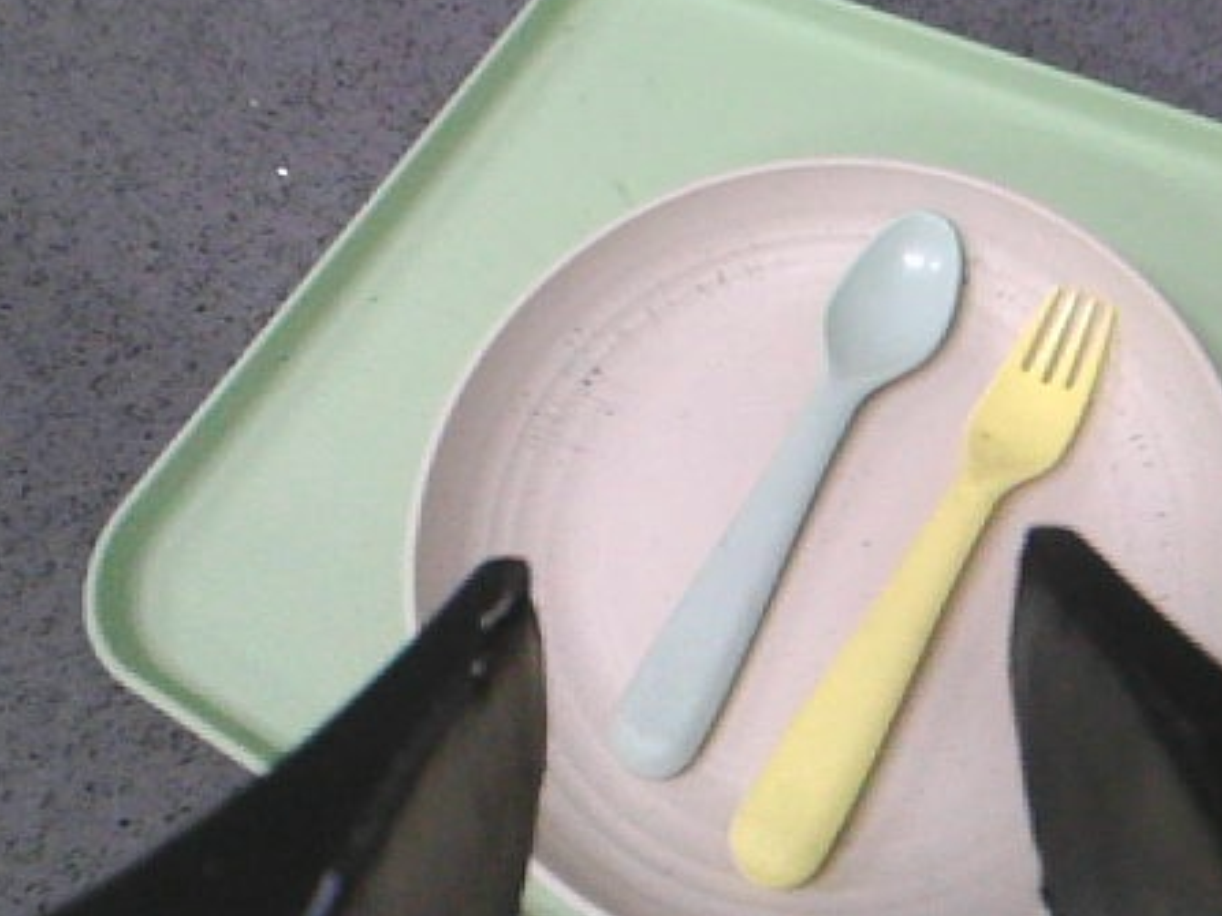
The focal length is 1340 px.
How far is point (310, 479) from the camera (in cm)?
36.7
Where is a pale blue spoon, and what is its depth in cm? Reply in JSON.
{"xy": [785, 501], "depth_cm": 34.2}
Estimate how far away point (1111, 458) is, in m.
0.34
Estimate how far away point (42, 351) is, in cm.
40.0
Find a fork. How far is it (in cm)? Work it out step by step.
Pixel: (922, 594)
Edge pixels: (755, 884), (1097, 296)
Size in pixels = sqrt((1097 - 755)^2 + (884 - 296)^2) = 680 px
True size ≈ 16.8 cm
Distance = focal length * true size / size in pixels = 1340 * 16.8 / 680 = 33.1 cm
